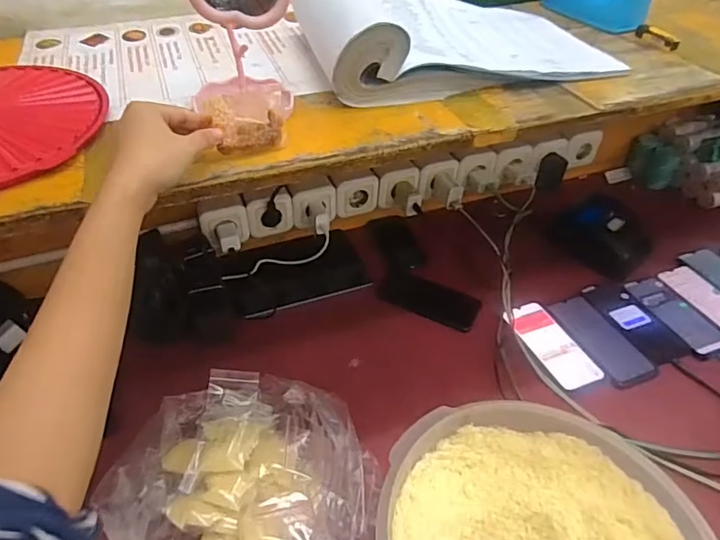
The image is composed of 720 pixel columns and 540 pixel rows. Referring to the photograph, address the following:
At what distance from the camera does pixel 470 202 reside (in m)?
1.017

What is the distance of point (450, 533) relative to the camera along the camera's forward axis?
47.2 cm

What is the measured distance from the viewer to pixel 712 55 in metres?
0.656

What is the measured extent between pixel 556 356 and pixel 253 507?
51.0cm

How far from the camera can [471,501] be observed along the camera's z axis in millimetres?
502

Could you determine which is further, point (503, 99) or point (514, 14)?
point (514, 14)

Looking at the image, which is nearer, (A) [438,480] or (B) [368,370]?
(A) [438,480]

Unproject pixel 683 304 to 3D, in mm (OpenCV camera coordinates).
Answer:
(544, 55, 952)

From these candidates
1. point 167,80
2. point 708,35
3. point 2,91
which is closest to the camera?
point 2,91

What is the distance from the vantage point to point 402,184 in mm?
969

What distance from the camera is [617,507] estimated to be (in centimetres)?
48.5

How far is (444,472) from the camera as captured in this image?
1.662ft

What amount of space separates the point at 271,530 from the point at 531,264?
62.8cm

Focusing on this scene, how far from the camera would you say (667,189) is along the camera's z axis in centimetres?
123.3

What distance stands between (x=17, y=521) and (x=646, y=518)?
1.547 ft

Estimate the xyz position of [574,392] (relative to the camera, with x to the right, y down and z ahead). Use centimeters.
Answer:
(30.5, 17.4, 80.0)

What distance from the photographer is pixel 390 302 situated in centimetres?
92.5

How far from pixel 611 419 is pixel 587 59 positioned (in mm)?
503

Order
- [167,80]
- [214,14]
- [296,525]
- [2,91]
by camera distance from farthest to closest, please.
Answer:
[296,525] → [167,80] → [2,91] → [214,14]

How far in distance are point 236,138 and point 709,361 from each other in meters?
0.807

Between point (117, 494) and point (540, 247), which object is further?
point (540, 247)

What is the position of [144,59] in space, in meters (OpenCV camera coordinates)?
(-0.260, -0.252, 0.587)

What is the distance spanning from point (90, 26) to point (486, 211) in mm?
780
